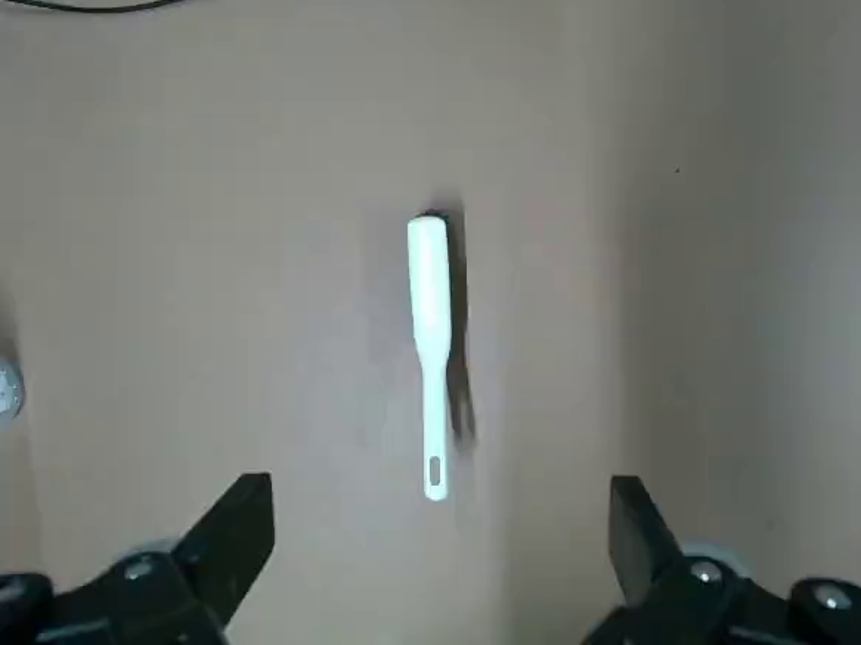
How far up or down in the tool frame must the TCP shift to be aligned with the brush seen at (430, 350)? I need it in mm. down 52 mm
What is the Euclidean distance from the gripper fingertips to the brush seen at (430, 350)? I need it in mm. 413 mm
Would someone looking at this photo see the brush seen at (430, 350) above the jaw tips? yes
